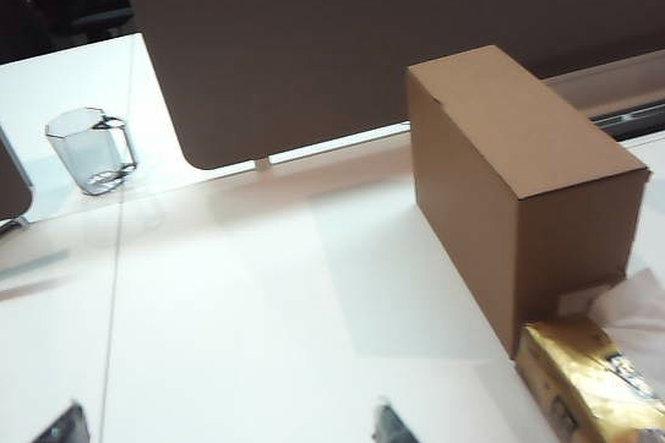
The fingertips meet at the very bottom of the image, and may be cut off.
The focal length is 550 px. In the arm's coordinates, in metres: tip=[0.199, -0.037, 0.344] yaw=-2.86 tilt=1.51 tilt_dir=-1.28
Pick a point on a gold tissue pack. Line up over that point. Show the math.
Gold tissue pack: at (598, 403)
Spot straight below the gripper: below the picture
Gap right in the picture ≈ 0.163 m
Gap up in the picture ≈ 0.181 m
Picture right, in the arm's axes = (cos(yaw), sin(yaw)) = (cos(-2.86), sin(-2.86)) = (-0.961, -0.278)
Picture up, in the arm's axes = (-sin(yaw), cos(yaw)) = (0.278, -0.961)
Move = gap right × picture right + gap up × picture up = 0.163 × (-0.961, -0.278) + 0.181 × (0.278, -0.961) = (-0.106, -0.219) m
New position = tip + move = (0.199, -0.037) + (-0.106, -0.219) = (0.093, -0.256) m
Distance to move = √((-0.106)² + (-0.219)²) = 0.243 m
Lined up already (within 0.02 m)? 0.243 ≥ 0.02, so no
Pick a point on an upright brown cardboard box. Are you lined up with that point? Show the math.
Upright brown cardboard box: at (517, 185)
Spot straight below the gripper: below the picture
Gap right in the picture ≈ 0.139 m
Gap up in the picture ≈ 0.268 m
Picture right, in the arm's axes = (cos(yaw), sin(yaw)) = (cos(-2.86), sin(-2.86)) = (-0.961, -0.278)
Picture up, in the arm's axes = (-sin(yaw), cos(yaw)) = (0.278, -0.961)
Move = gap right × picture right + gap up × picture up = 0.139 × (-0.961, -0.278) + 0.268 × (0.278, -0.961) = (-0.059, -0.296) m
New position = tip + move = (0.199, -0.037) + (-0.059, -0.296) = (0.140, -0.333) m
Distance to move = √((-0.059)² + (-0.296)²) = 0.302 m
Lined up (within 0.02 m)? 0.302 ≥ 0.02, so no
